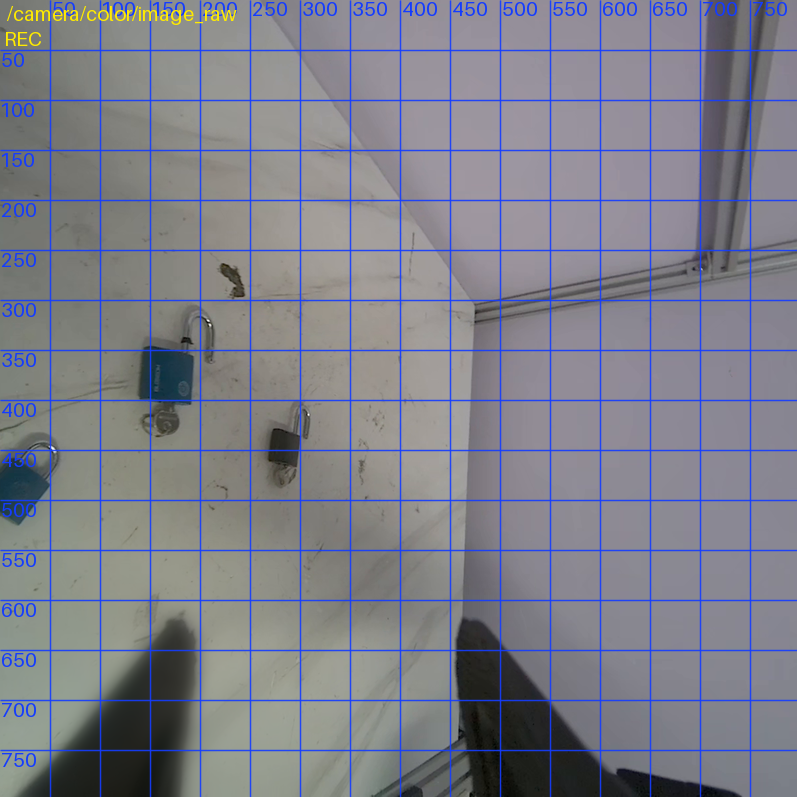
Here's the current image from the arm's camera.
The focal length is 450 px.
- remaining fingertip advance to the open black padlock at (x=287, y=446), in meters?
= 0.289
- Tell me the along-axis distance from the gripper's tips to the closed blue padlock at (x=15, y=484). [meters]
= 0.134
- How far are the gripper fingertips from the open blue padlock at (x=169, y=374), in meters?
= 0.255
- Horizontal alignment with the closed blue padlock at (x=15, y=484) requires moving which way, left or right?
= left
